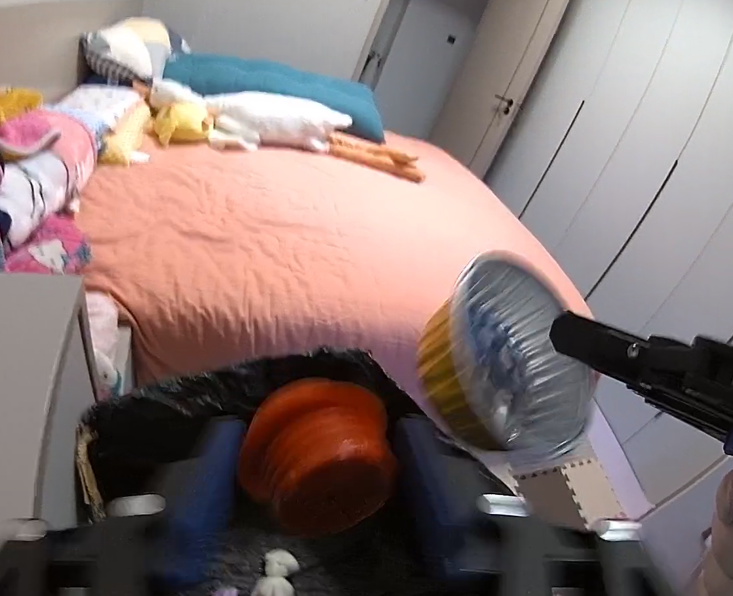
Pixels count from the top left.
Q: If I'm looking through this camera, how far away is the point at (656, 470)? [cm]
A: 140
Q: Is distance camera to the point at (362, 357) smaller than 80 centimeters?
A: Yes.
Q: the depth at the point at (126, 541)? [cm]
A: 6
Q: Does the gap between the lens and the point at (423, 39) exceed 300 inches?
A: No.
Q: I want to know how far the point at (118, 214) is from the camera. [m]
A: 0.78
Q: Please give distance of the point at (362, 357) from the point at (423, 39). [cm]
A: 415
